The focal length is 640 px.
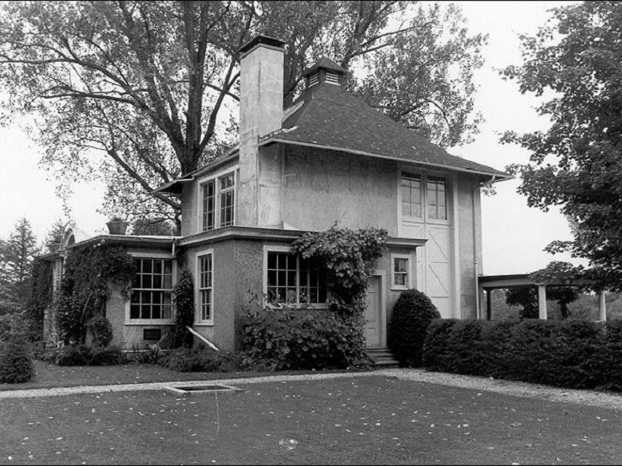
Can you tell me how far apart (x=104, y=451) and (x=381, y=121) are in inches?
625

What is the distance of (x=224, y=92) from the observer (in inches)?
554

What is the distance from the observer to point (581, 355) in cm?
1155

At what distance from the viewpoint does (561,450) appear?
6.22 metres

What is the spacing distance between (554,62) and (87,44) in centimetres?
1137

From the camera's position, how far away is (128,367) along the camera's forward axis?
49.5ft

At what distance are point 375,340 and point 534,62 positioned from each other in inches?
304

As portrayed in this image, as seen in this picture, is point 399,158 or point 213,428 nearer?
point 213,428

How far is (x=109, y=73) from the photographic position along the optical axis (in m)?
9.89

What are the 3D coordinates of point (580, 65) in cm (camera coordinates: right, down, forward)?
(572, -356, 1344)

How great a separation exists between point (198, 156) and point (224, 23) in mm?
16608

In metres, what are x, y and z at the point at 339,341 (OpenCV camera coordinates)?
(0.64, 2.46, 14.51)

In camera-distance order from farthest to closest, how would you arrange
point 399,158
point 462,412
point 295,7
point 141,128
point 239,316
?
point 141,128
point 399,158
point 239,316
point 462,412
point 295,7

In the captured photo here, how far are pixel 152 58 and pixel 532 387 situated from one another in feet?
31.3

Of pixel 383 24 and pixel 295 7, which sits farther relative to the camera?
pixel 383 24

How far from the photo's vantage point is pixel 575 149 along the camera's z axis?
13.7 meters

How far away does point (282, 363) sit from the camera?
1388 centimetres

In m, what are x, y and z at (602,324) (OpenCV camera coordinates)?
(5.21, 1.63, 11.29)

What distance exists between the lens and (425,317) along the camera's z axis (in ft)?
52.1

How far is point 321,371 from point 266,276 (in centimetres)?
262

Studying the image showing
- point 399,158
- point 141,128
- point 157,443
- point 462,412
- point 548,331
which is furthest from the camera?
point 141,128

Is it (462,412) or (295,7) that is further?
(462,412)

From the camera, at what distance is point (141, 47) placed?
4.63 metres
